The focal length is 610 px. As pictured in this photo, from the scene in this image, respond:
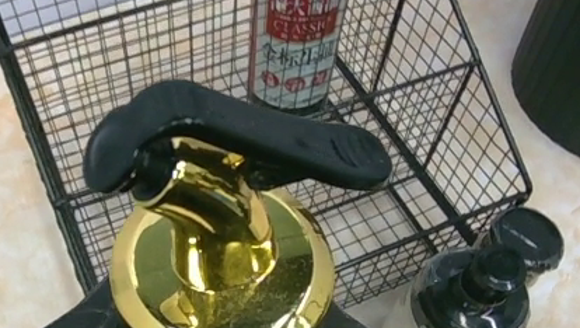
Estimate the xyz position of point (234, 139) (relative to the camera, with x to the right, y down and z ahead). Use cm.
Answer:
(-0.8, -0.3, 8.0)

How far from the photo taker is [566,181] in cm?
52.2

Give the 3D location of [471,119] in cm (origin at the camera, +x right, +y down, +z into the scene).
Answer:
(15.5, -3.7, 55.5)

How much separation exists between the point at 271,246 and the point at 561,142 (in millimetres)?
499

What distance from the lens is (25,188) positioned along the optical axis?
1.541ft

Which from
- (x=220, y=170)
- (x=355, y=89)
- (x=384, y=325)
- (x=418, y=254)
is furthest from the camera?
(x=355, y=89)

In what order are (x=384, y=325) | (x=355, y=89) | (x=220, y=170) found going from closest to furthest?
(x=220, y=170), (x=384, y=325), (x=355, y=89)

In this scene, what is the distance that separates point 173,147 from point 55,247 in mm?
402

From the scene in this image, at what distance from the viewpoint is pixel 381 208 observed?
489mm

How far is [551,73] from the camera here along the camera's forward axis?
0.522 metres

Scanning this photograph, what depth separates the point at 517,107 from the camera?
569 millimetres

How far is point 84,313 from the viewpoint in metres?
0.102

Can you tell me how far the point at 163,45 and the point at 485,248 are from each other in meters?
0.381

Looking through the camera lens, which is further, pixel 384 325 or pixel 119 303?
pixel 384 325

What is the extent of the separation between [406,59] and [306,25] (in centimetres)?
21.3

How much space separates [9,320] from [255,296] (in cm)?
37.5

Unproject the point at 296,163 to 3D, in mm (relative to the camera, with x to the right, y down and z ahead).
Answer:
(1, 0, 85)

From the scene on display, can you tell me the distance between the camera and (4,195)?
0.464 metres

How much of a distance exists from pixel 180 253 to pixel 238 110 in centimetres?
2.7

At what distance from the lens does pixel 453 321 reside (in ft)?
1.053

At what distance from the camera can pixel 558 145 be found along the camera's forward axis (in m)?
0.545

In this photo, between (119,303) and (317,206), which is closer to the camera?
(119,303)

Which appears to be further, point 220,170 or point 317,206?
point 317,206
